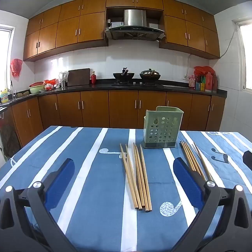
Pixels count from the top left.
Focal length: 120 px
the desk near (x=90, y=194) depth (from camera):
24 centimeters
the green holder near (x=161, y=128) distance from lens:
40 centimeters
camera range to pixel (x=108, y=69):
186 centimeters
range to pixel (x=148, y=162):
35 centimeters
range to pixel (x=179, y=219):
17 centimeters
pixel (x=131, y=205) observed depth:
22 centimeters
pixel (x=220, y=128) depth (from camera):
166 centimeters
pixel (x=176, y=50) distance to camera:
172 centimeters
